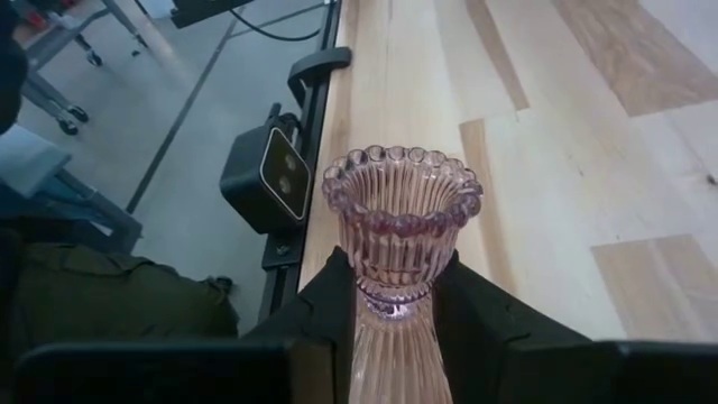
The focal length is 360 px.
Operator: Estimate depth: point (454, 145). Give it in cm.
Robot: Close to 22.0cm.
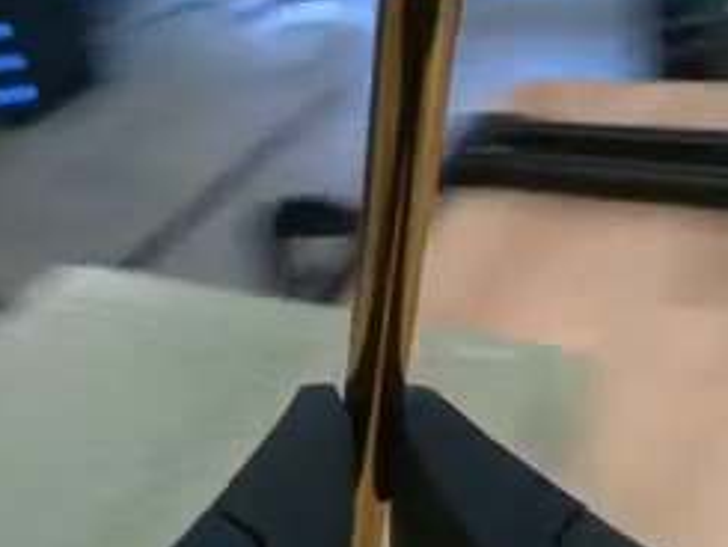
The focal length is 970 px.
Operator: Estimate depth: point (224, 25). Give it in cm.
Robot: Close to 445.2cm.
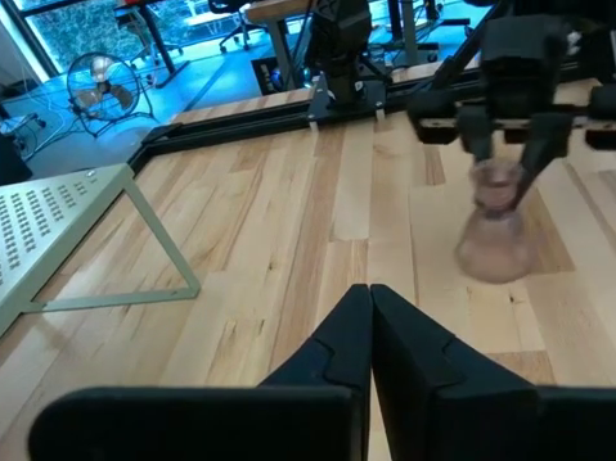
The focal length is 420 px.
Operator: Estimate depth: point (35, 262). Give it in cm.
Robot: Close to 27.6cm.
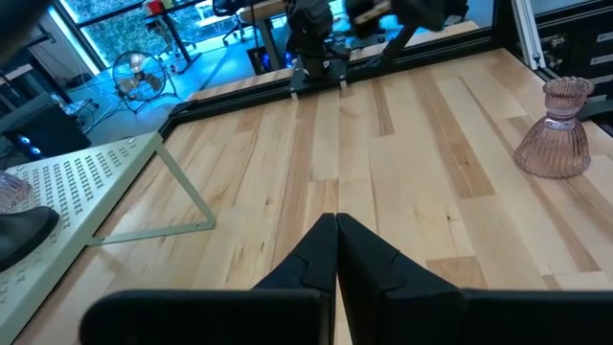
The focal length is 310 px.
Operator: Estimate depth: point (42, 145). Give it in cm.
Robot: Close to 310.8cm.
